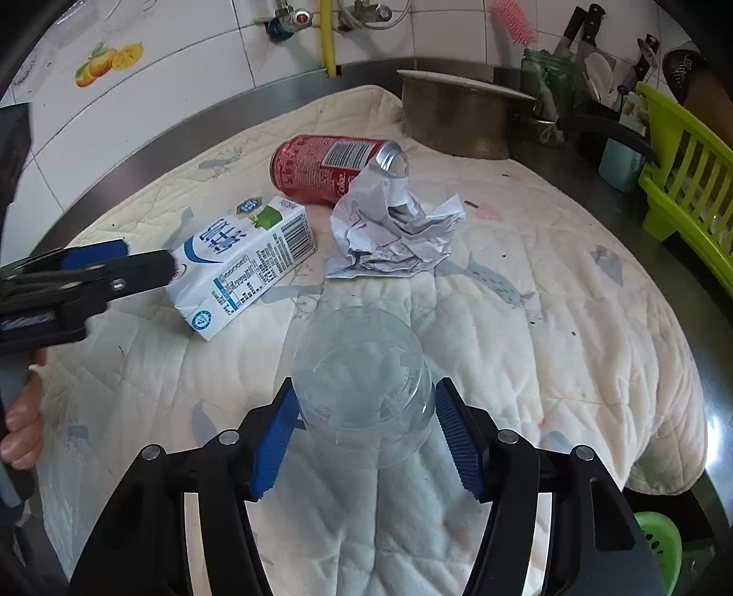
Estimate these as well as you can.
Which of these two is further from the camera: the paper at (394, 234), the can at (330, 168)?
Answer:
the can
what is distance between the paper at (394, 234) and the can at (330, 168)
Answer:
around 3.1 inches
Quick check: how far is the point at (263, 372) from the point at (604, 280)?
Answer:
around 10.0 inches
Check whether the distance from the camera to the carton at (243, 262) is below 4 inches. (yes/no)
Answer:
no
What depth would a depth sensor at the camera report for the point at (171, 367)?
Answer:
around 6.6 inches
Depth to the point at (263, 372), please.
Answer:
around 6.2 inches
